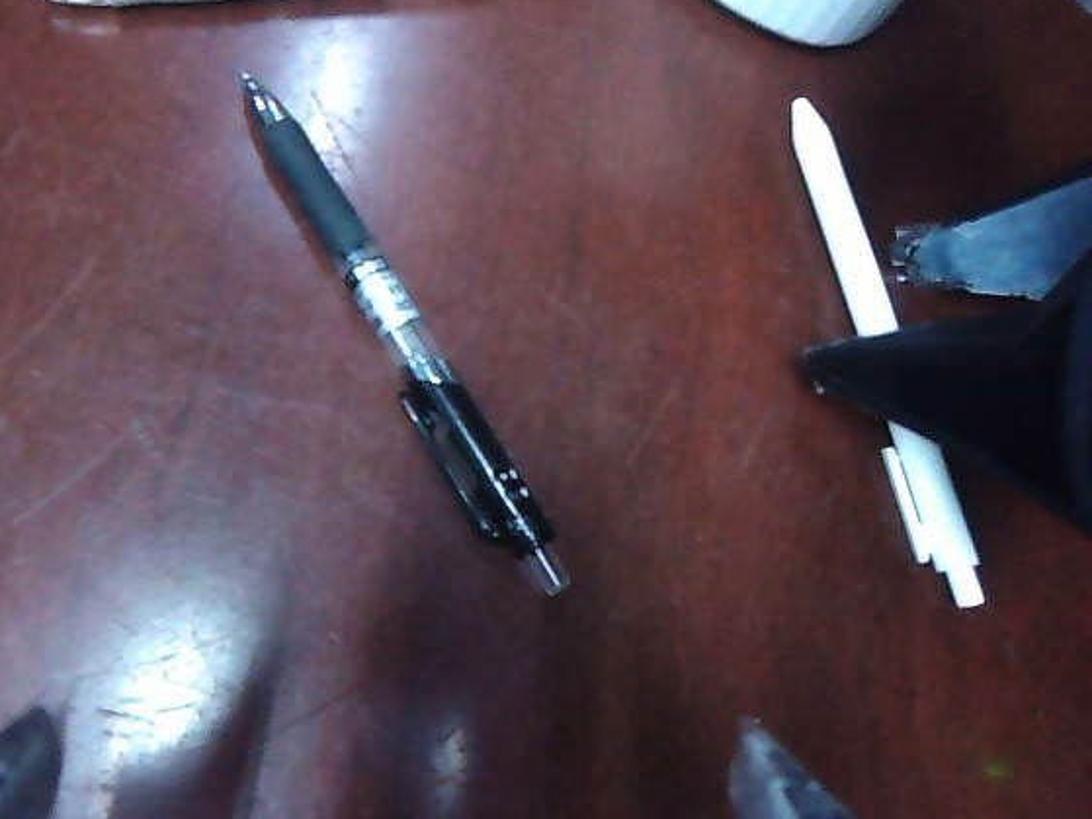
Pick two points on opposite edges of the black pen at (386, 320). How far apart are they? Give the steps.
True span ~ 15.2 cm
Endpoints: (242, 85), (555, 594)
Apparent span = sqrt((555 - 242)**2 + (594 - 85)**2) = 598 px
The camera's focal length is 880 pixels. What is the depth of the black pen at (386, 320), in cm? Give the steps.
Depth = focal length * true span / apparent span = 880 * 15.2 / 598 = 22.4 cm
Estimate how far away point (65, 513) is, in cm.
20.0
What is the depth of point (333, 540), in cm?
20.7
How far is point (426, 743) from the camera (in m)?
0.198
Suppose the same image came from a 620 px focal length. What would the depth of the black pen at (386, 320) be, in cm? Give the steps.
Depth = focal length * true span / apparent span = 620 * 15.2 / 598 = 15.8 cm
